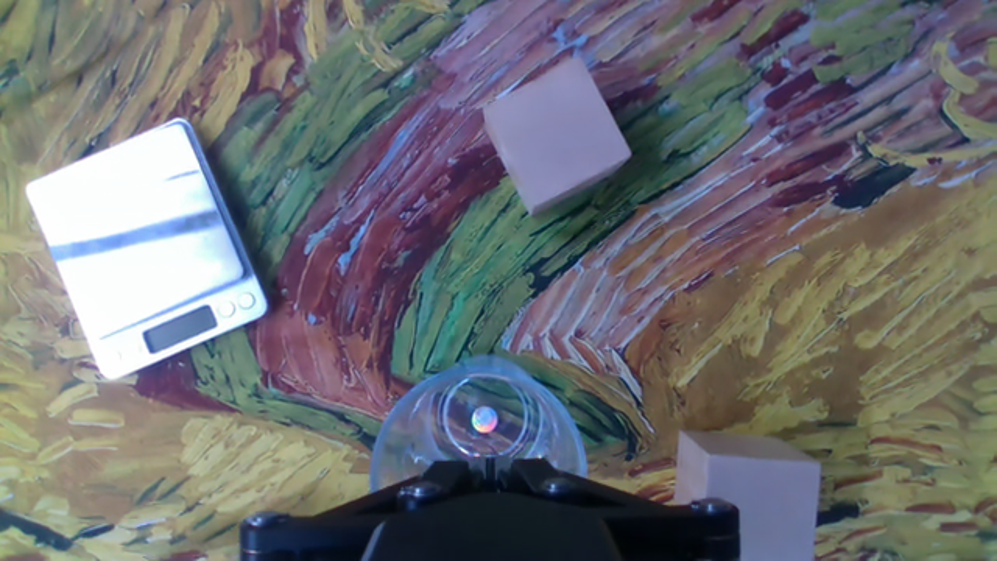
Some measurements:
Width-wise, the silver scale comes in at 4.0 inches.
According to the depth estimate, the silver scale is 16.2 inches from the camera.
